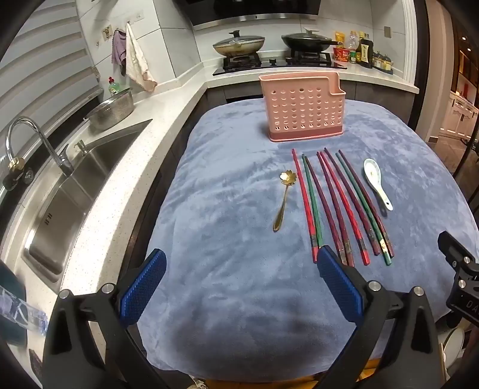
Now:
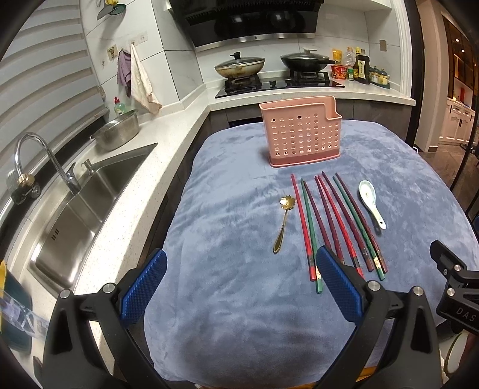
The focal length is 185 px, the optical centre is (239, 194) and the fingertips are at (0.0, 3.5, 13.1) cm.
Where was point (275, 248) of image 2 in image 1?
[275, 226]
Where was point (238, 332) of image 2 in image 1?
[234, 319]
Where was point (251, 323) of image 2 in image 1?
[249, 308]
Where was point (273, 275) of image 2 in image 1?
[273, 256]
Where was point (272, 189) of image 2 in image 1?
[271, 164]
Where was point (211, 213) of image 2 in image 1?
[206, 189]
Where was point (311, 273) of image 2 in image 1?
[314, 255]
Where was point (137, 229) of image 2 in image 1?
[127, 206]
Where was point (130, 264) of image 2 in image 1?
[119, 245]
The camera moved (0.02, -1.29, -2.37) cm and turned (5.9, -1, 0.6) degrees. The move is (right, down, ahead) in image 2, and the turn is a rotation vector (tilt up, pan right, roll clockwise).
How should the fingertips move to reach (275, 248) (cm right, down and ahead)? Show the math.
Same point in image 1: (275, 226)
Lens distortion: small
With the camera's turn undone = (275, 226) rotated by (-5.9, 1, -0.6) degrees = (280, 246)
Disparity in x = 280 − 275 = 5 px, too small to triangulate
Estimated depth ≈ 27.3 cm
Right of the camera ≈ 5.6 cm
Down from the camera ≈ 8.5 cm
From the fingertips = (right, down, depth) − fingertips = (5.6, 8.5, 27.3) − (0.0, 3.5, 13.1) = (5.6, 5.0, 14.2) cm
Between the fingers? no
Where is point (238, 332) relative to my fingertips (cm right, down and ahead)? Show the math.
Same point in image 1: (234, 319)
Lens distortion: too large to triangulate
Estimated depth ≈ 18.9 cm
Right of the camera ≈ -0.2 cm
Down from the camera ≈ 17.9 cm
From the fingertips = (right, down, depth) − fingertips = (-0.2, 17.9, 18.9) − (0.0, 3.5, 13.1) = (-0.2, 14.4, 5.8) cm
Between the fingers? no
